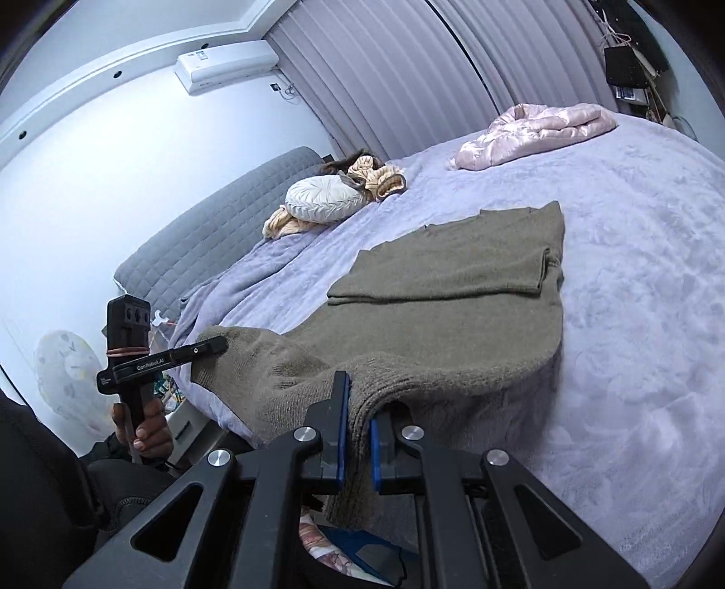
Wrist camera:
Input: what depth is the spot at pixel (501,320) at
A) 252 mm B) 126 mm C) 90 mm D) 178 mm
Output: A
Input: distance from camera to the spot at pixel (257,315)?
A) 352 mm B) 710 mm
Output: B
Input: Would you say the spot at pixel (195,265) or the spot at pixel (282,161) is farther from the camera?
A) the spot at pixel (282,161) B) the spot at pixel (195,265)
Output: A
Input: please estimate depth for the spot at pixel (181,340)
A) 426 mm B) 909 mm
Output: B
